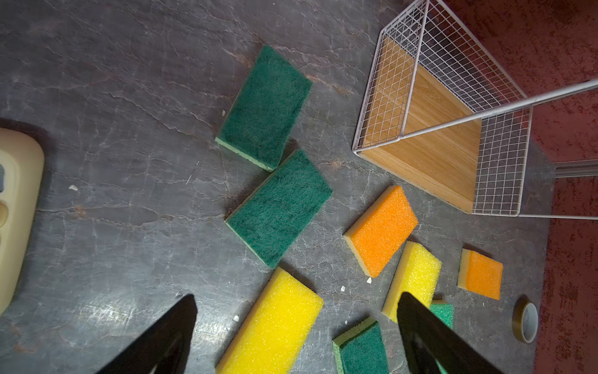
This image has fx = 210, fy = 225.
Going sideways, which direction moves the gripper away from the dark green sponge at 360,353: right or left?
Left.
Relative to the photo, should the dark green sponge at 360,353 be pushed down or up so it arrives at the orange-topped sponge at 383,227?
Up.
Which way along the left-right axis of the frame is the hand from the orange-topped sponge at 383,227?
Left.
